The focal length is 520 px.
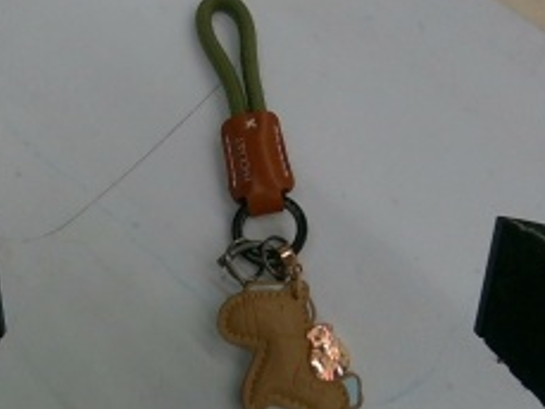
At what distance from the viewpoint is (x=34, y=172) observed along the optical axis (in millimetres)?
187

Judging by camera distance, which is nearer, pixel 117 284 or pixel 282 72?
pixel 117 284

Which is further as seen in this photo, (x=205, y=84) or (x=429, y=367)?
(x=205, y=84)

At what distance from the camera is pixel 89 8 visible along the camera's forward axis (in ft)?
0.725

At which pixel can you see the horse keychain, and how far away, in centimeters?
(262,255), 18.8 centimeters

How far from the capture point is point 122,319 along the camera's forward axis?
0.174 m

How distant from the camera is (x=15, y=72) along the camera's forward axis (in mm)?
201

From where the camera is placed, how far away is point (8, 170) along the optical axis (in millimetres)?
184

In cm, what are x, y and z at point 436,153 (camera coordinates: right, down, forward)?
(6.6, -2.1, 22.9)

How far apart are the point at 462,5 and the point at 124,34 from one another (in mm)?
161

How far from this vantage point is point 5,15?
21.0 cm

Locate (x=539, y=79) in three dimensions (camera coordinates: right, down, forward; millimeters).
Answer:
(117, -56, 257)

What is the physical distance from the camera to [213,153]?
20.7 centimetres

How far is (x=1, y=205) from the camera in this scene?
17.8cm

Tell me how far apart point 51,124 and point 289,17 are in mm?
118

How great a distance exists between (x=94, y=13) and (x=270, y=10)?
0.261 ft

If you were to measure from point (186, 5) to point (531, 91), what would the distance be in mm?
159

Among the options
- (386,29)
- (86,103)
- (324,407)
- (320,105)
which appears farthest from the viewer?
(386,29)
